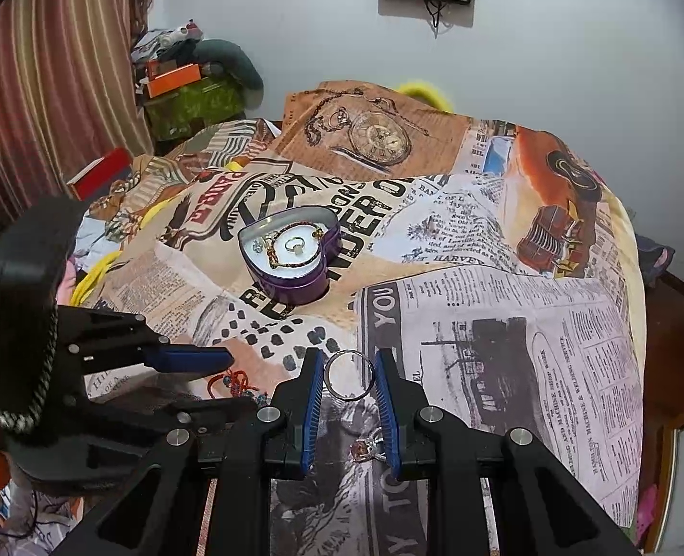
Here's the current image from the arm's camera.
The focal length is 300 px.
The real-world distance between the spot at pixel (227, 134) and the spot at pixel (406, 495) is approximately 115.9 cm.
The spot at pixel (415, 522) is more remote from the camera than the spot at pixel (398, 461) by 4.4 cm.
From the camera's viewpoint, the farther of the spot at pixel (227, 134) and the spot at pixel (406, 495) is the spot at pixel (227, 134).
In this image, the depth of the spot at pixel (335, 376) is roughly 18.1 cm.
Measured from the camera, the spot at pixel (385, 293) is 22.6 cm away.
